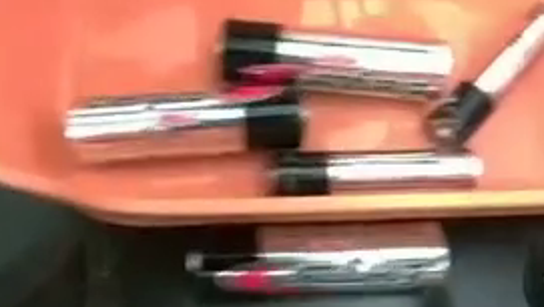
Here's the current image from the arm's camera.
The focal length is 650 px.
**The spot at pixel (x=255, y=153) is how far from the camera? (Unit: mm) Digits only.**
138

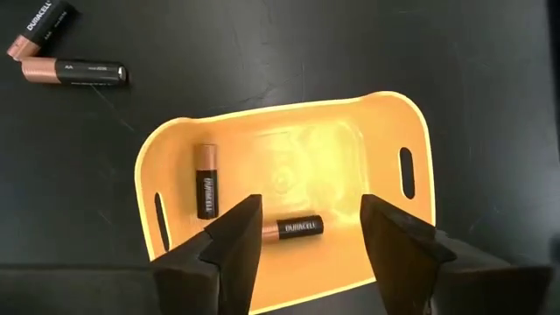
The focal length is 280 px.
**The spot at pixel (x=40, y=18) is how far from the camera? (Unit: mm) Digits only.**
165

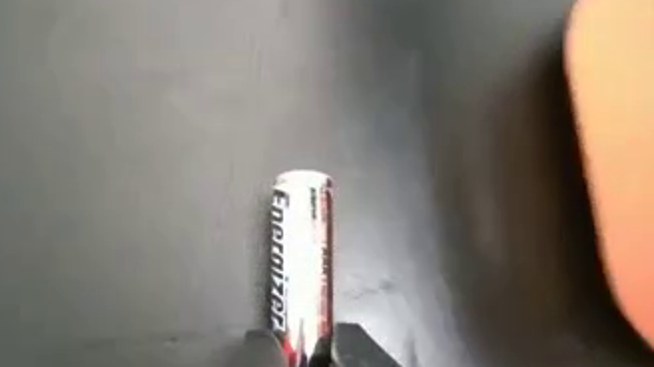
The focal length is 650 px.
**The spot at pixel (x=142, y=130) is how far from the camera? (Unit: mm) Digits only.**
124

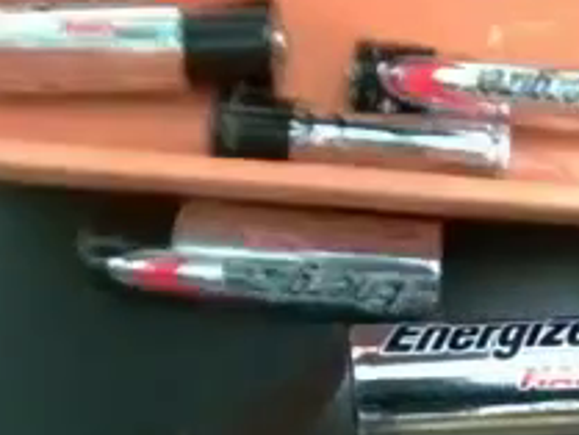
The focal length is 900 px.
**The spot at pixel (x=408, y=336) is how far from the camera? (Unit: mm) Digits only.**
108

